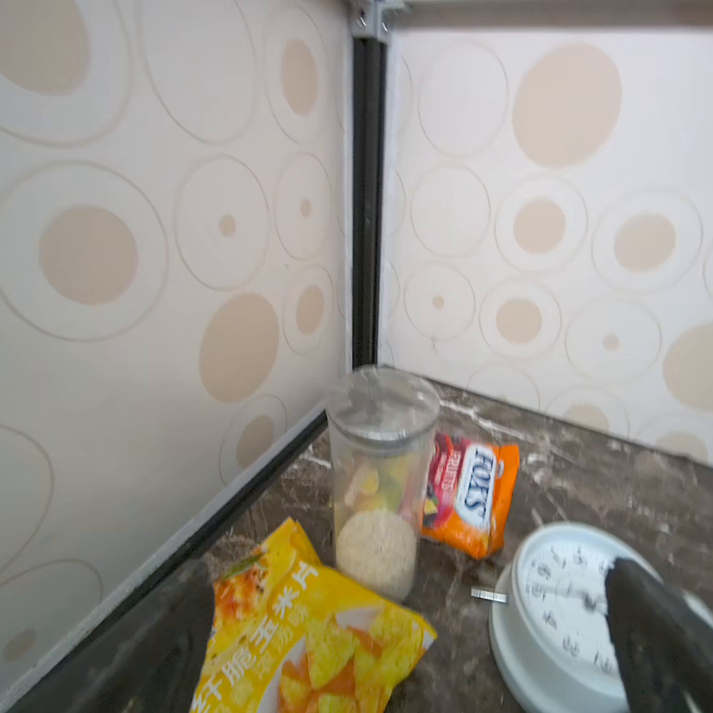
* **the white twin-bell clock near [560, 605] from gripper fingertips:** 21.5 centimeters
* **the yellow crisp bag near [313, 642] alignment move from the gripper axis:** left 5.5 centimeters / down 15.3 centimeters
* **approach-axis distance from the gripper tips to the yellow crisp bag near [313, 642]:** 7.3 centimeters
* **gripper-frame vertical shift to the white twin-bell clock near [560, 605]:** down 16.3 centimeters
